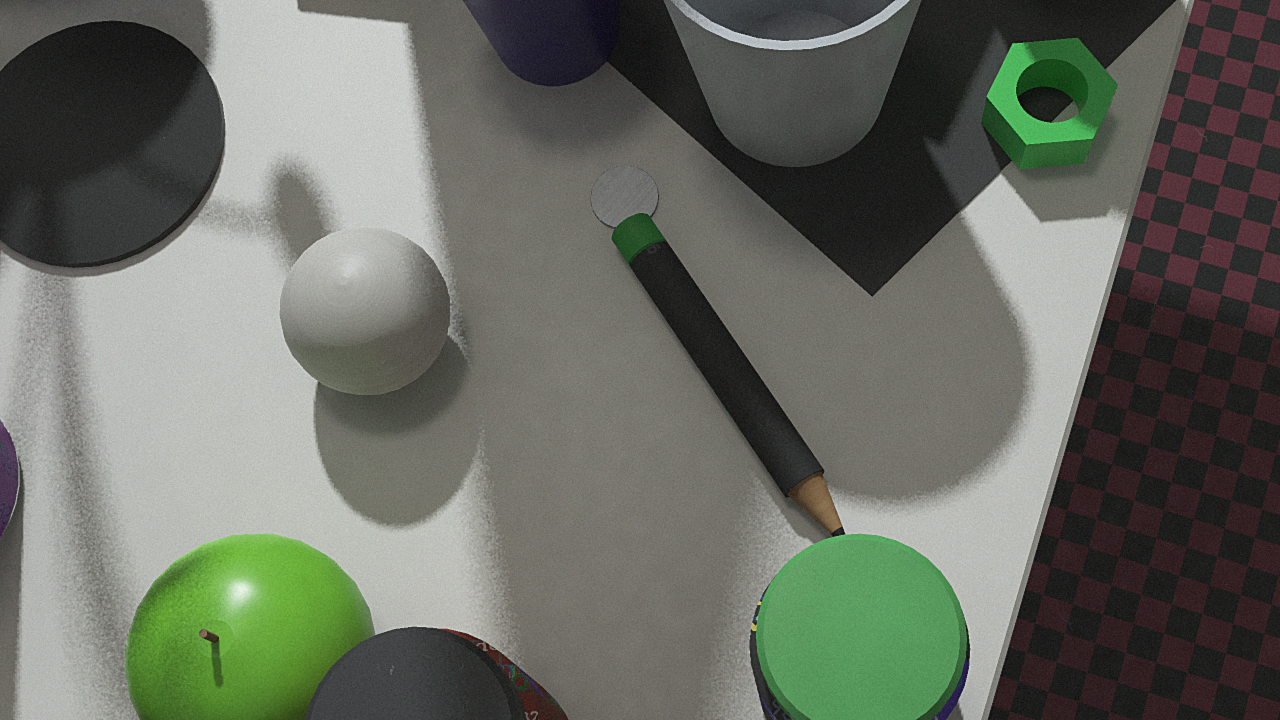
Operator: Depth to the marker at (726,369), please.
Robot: Around 55.7 centimetres.
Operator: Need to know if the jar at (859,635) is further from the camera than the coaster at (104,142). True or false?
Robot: false
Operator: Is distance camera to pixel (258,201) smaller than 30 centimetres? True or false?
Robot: false
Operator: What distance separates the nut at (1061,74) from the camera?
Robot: 58.3 centimetres, roughly.
